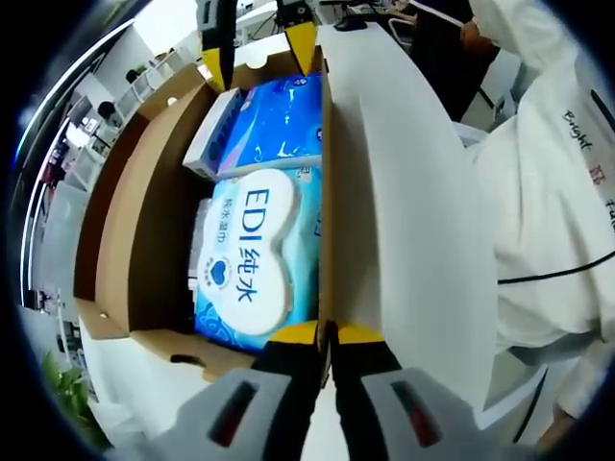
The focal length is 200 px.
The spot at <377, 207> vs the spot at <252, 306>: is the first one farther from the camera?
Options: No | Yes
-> Yes
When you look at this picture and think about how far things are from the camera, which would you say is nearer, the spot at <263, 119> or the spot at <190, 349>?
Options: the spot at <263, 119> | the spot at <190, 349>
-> the spot at <190, 349>
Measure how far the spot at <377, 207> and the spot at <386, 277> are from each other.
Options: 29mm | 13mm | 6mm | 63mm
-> 63mm
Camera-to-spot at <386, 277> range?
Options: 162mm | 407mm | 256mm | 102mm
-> 162mm
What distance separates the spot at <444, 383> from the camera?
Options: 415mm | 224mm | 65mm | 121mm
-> 121mm
